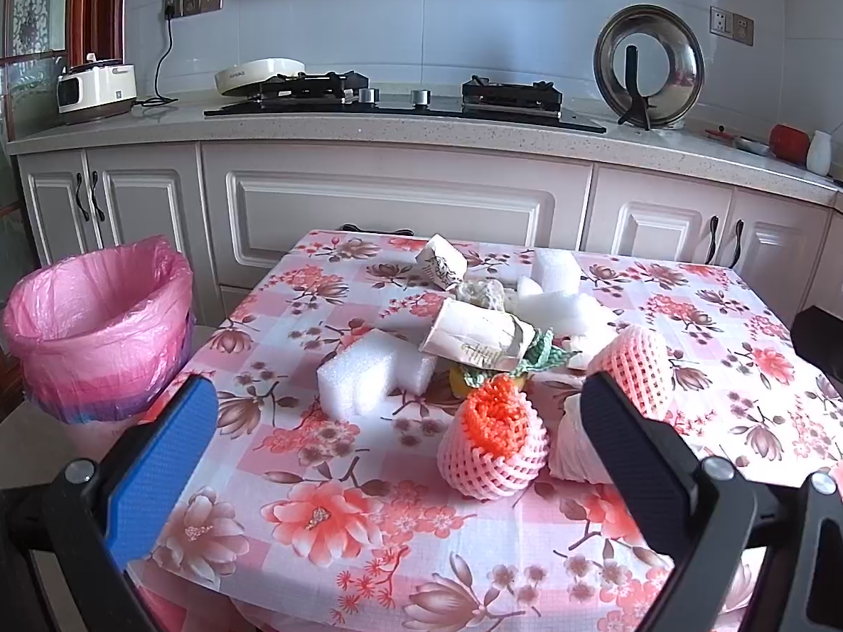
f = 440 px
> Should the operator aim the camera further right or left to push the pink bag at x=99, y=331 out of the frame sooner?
right
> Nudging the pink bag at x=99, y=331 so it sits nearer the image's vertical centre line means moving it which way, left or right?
right
